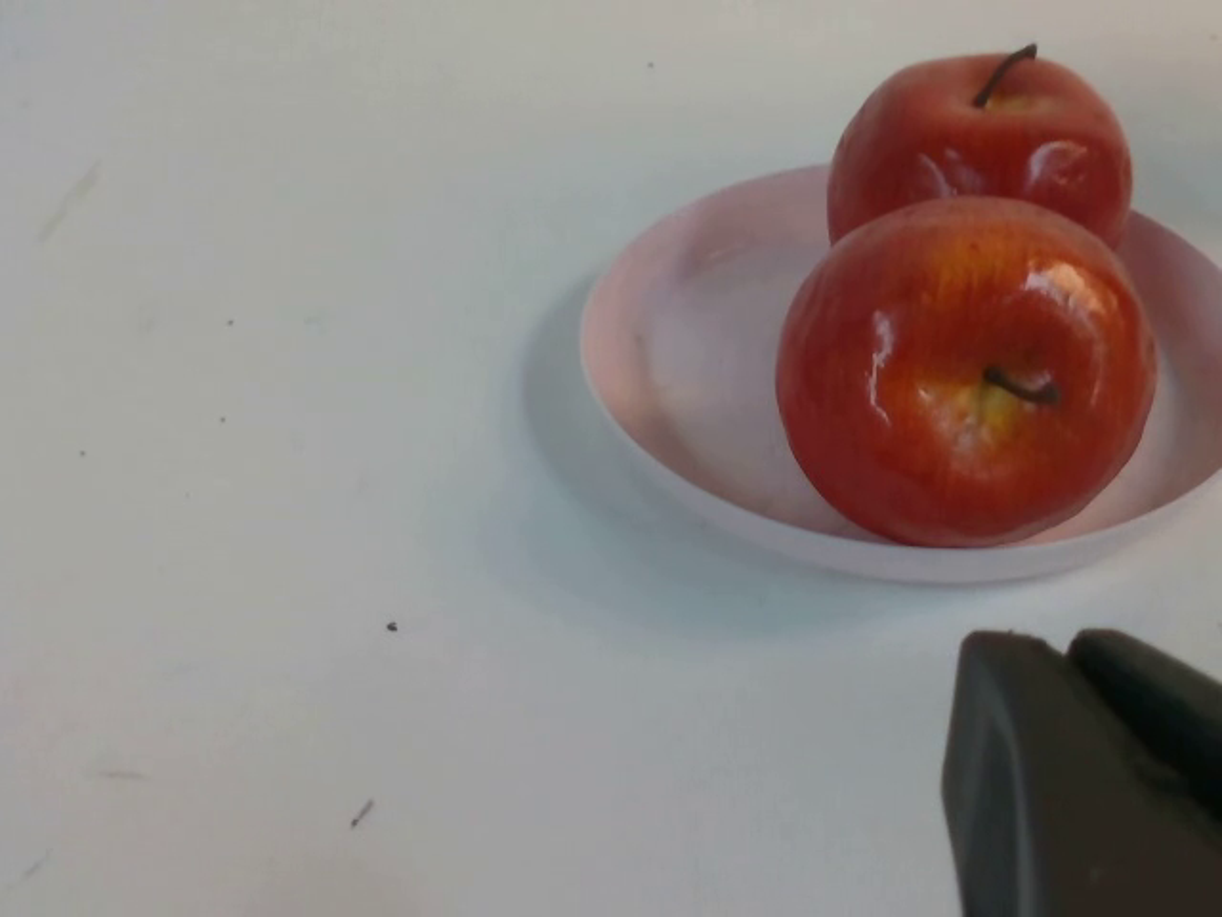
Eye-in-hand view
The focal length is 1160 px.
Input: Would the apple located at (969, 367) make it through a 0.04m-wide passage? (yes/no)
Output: no
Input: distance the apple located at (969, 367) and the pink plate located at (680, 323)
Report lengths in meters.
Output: 0.133m
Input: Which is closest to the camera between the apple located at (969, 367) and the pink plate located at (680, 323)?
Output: the apple
